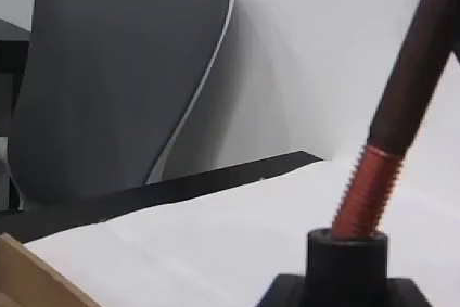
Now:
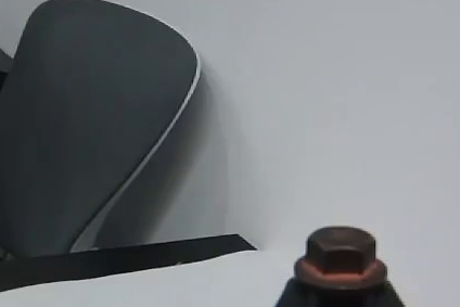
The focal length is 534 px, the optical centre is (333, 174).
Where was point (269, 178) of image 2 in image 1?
[326, 88]
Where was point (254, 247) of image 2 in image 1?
[321, 159]
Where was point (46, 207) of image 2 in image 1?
[105, 159]
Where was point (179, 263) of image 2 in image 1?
[261, 178]
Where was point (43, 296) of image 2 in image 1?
[149, 218]
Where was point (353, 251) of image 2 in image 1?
moved
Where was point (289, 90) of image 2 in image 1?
out of view
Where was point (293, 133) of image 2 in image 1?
[345, 35]
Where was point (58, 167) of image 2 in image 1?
[108, 117]
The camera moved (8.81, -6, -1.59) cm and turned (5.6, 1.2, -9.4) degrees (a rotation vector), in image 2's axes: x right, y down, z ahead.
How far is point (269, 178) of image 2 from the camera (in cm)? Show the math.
In image 1: (326, 88)
Lens distortion: small
Without the rotation = (326, 88) rotated by (-5.6, -1.2, 9.4) degrees = (325, 140)
Parallax in x = 325 - 269 = 56 px
Pixels from centre = 325 - 333 = -8 px
Depth = (focal length * move right - pixels from centre * move ahead) / parallax = (534 * 8.81 - (-8) * (-1.59)) / 56 = (4704.54 - 12.72) / 56 = 4691.82 / 56 = 83.8 cm
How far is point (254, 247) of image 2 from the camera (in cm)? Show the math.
In image 1: (321, 159)
Lens distortion: small
Without the rotation = (321, 159) rotated by (-5.6, -1.2, 9.4) degrees = (308, 208)
Parallax in x = 308 - 254 = 54 px
Pixels from centre = 308 - 333 = -25 px
Depth = (focal length * move right - pixels from centre * move ahead) / parallax = (534 * 8.81 - (-25) * (-1.59)) / 54 = (4704.54 - 39.75) / 54 = 4664.79 / 54 = 86.4 cm
